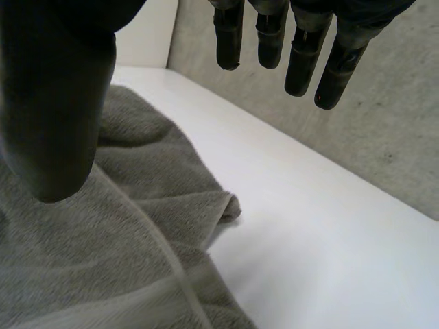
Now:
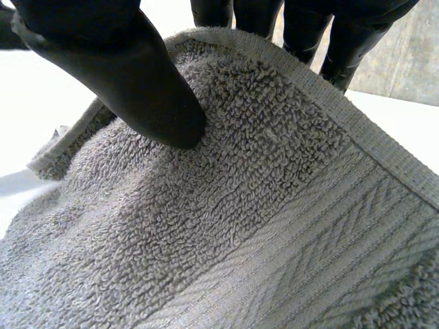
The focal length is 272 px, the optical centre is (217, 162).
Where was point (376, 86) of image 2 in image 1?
[291, 129]
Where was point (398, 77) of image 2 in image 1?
[307, 128]
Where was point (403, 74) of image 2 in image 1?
[311, 126]
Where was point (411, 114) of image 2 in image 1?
[306, 160]
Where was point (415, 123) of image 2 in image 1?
[305, 168]
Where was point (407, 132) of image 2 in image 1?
[296, 175]
